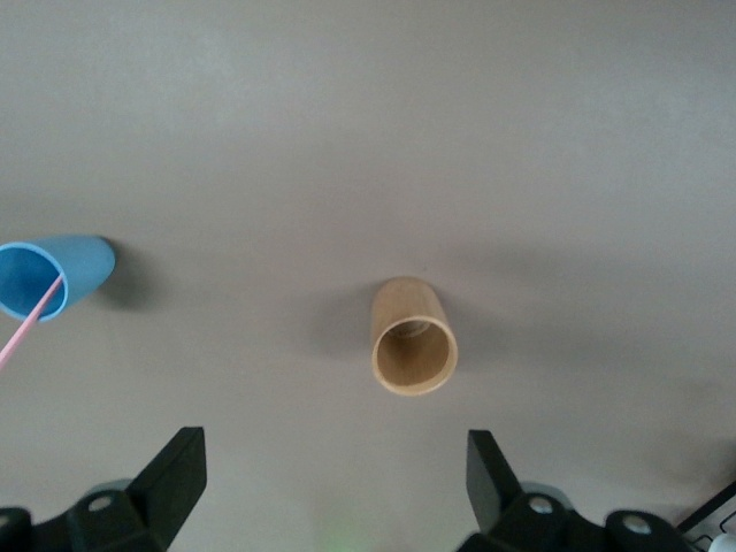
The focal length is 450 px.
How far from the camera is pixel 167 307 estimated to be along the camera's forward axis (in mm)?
541

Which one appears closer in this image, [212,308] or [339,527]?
[212,308]

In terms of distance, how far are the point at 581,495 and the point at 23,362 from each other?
76.3 centimetres

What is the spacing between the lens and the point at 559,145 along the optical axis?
0.48 metres

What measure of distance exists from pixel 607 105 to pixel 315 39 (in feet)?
1.03

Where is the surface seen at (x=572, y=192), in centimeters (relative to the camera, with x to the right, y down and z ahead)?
(22.4, -9.5, 49.2)

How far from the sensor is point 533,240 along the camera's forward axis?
20.05 inches

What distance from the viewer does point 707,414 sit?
0.57 metres

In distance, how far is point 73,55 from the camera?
0.46m

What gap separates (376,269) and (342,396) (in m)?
0.17

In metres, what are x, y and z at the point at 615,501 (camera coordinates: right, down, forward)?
(0.340, 0.311, 0.611)

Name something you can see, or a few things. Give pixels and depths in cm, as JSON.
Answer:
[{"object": "tan-brown cup", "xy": [412, 336], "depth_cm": 53.5}, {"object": "chopstick", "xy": [36, 313], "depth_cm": 43.0}]

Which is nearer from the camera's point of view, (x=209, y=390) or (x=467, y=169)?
(x=467, y=169)

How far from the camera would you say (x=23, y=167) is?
0.50 meters

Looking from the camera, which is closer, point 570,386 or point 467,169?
point 467,169

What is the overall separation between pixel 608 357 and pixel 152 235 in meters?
0.57

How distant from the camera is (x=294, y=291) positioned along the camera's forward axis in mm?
532

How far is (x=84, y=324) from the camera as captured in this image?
21.66 inches
